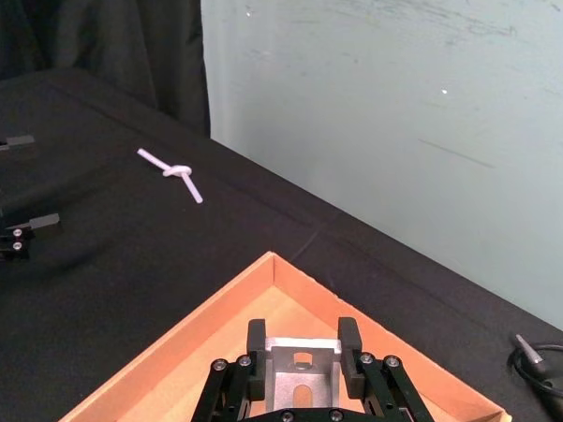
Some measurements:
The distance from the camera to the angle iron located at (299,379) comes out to 16.1cm.
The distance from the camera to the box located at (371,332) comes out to 27.7cm.
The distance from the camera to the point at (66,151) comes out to 47.2cm.
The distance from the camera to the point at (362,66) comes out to 63.5cm.
